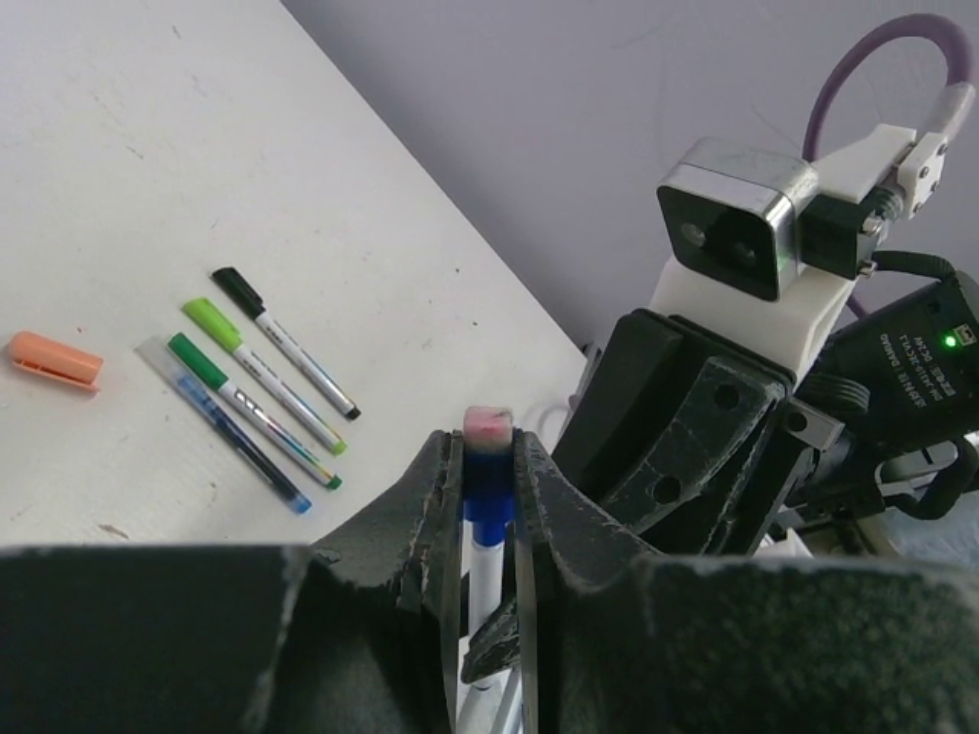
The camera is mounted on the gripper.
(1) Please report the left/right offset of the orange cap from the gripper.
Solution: In the left-right direction, the orange cap is displaced from the claw by 230 millimeters left.
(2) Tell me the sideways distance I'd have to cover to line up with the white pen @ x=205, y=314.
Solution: The side offset from the fingertips to the white pen @ x=205, y=314 works out to 187 millimeters left.
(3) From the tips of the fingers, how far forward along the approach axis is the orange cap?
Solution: Projected onto the approach axis, the distance from the fingertips to the orange cap comes to 114 millimeters.
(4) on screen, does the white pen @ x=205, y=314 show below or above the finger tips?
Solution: The white pen @ x=205, y=314 appears above the finger tips in the photo.
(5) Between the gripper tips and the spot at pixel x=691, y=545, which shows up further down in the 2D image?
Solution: In the 2D image, the spot at pixel x=691, y=545 appears further down.
